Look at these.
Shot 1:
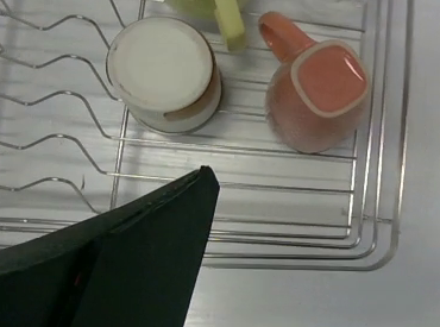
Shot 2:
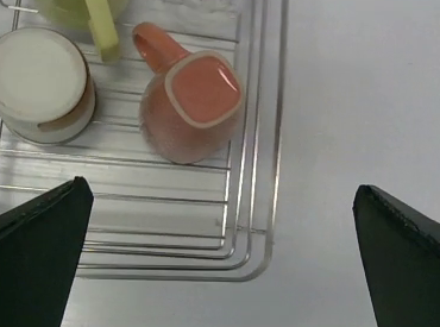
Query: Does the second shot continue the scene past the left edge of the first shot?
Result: no
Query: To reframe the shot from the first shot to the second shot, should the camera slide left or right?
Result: right
